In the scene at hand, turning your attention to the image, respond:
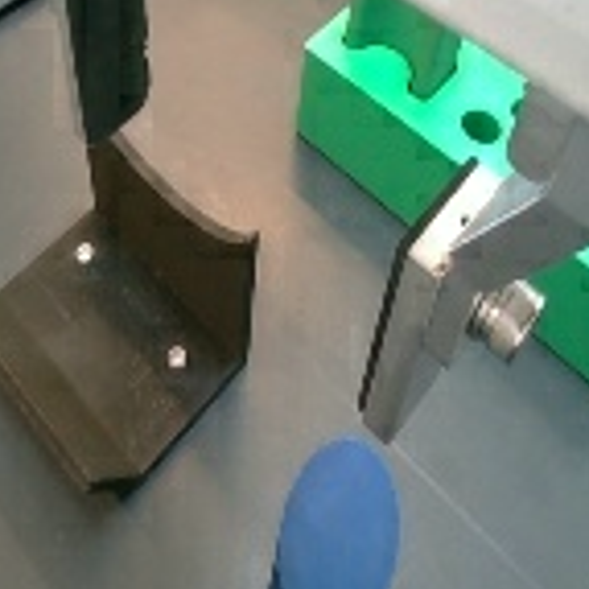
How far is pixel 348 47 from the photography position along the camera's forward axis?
40.0cm

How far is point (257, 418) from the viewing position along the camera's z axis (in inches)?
12.93

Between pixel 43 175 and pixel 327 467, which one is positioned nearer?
pixel 327 467

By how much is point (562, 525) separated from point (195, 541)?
0.176 m

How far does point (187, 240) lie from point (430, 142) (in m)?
0.142

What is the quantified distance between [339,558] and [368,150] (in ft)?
0.799

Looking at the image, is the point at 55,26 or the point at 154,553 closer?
the point at 154,553

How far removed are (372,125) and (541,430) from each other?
6.16 inches

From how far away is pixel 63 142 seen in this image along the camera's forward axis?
0.408m

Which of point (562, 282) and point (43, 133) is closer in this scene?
point (562, 282)

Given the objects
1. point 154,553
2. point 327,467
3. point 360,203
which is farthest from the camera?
point 360,203

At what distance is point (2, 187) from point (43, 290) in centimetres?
7.7

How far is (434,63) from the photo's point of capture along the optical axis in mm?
372

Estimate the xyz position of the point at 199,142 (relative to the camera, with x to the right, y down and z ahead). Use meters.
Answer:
(-0.062, -0.074, 0.421)

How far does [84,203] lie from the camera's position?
0.385 meters

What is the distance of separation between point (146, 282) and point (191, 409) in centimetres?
6.8

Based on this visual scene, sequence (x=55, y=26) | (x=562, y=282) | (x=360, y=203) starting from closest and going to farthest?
(x=562, y=282)
(x=360, y=203)
(x=55, y=26)

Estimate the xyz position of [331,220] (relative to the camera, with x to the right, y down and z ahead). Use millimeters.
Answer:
(21, -33, 401)

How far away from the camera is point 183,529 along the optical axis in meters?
0.295

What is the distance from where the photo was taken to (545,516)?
1.058 feet

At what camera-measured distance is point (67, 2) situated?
0.145 m

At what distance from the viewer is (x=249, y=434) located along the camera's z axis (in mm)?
324

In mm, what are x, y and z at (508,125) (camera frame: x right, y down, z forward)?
(117, -69, 379)
